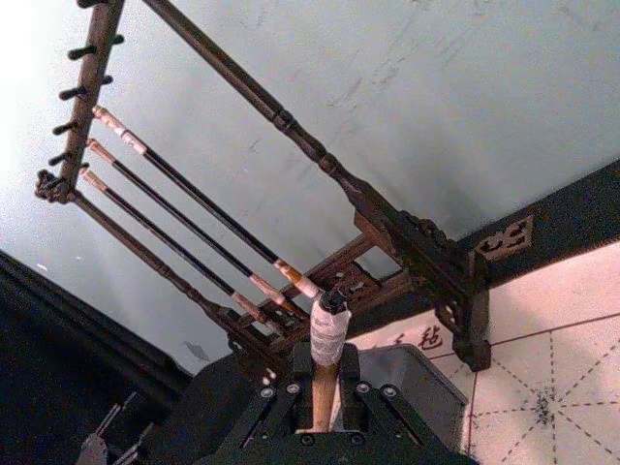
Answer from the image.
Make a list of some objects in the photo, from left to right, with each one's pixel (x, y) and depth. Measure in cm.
- dark wooden brush rack: [452, 280], 27.3 cm
- calligraphy practice mat: [549, 393], 20.3 cm

